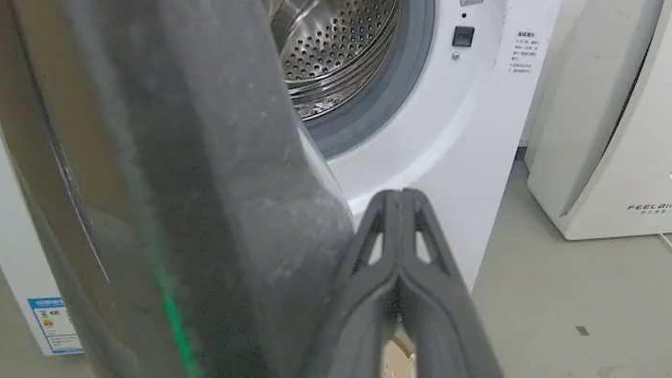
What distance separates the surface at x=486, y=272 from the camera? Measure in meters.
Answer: Roughly 0.862m
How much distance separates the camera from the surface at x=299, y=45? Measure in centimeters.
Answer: Roughly 83.5cm
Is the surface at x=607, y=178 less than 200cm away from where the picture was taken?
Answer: Yes
